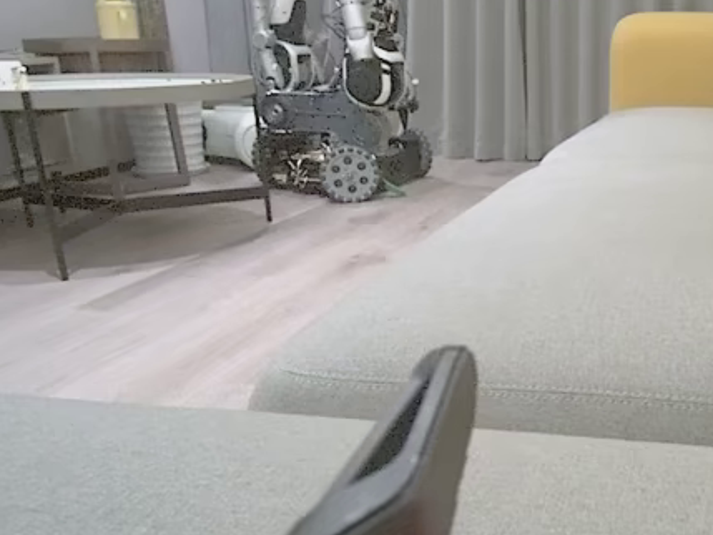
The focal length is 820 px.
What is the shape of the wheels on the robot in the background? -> The wheels are round.
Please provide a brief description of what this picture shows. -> The picture shows a living room with a light grey sofa in the foreground, a low table on the left, and a wheeled robot standing on a wooden-look floor before grey curtains.
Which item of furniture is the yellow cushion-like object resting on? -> It is resting on the light grey sofa.
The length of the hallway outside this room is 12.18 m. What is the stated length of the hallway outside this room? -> 12.18 m
distance camera point 153,40
Reply in plain English. -> As far as I can tell, point 153,40 is 3.44 meters from the camera.
